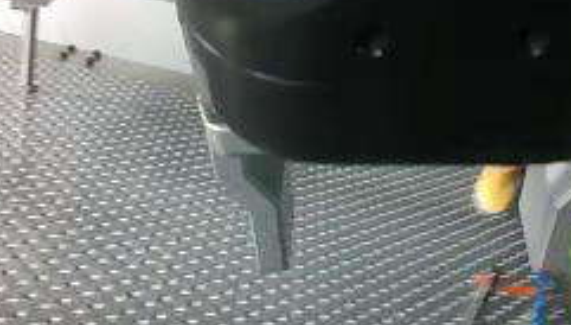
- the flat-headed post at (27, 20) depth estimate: 729mm
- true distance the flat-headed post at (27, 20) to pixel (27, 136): 127mm
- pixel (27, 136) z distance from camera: 671mm
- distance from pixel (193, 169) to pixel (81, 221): 142mm
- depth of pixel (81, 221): 564mm
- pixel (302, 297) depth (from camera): 531mm
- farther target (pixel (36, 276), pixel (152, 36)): Pixel (152, 36)
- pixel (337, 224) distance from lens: 646mm
